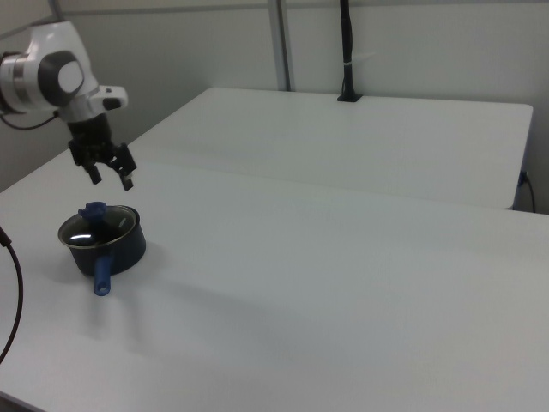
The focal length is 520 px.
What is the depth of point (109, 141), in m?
1.037
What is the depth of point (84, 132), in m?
1.001
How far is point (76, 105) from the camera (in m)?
0.963
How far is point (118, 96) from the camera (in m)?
0.990
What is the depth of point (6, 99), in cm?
86.5
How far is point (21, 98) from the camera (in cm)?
85.9
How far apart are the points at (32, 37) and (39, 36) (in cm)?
1.4
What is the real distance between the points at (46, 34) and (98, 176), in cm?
33.5
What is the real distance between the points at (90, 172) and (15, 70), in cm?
30.4
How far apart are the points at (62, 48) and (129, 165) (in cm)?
25.8
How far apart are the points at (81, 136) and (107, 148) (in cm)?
5.5
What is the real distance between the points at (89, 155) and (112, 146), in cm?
5.9
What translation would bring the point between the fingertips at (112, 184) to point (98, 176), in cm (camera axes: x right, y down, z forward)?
-3.7, -1.9, 1.7
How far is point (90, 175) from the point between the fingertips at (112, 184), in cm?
5.2
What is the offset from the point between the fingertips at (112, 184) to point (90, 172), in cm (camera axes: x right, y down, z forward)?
-4.7, -2.5, -0.3
